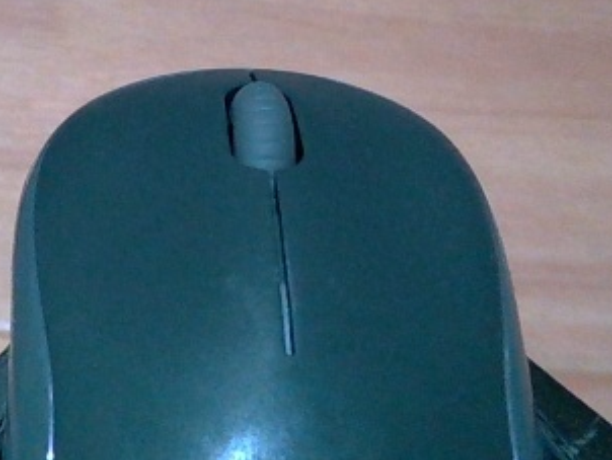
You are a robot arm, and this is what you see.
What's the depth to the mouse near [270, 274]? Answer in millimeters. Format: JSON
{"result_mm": 80}
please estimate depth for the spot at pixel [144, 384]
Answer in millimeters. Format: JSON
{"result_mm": 72}
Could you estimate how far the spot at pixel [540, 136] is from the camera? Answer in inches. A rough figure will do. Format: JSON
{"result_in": 9}
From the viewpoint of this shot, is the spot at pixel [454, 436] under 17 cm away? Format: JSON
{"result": true}
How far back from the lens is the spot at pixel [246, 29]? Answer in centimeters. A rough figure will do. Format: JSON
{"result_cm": 25}
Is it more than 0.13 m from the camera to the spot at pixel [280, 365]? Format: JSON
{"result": false}
